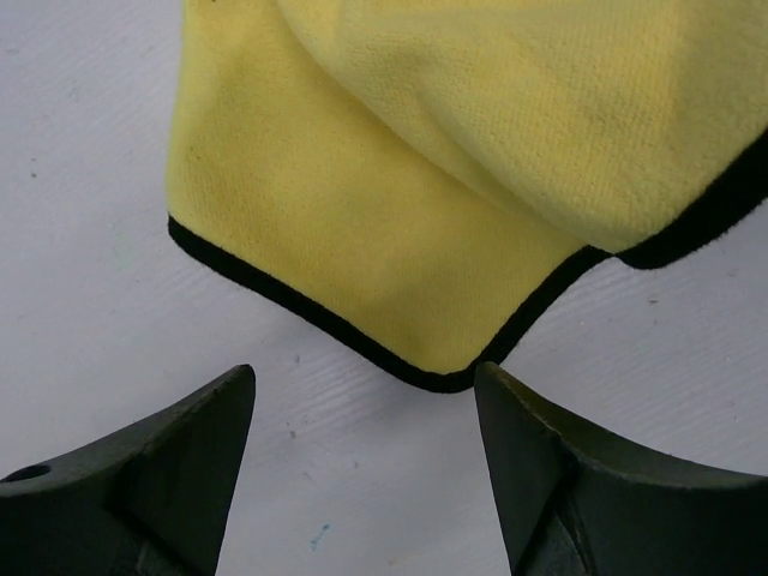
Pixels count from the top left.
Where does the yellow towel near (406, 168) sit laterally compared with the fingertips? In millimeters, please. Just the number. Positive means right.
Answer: 14
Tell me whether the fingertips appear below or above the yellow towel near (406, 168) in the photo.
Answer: below
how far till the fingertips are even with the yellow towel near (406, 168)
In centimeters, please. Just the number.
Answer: 7
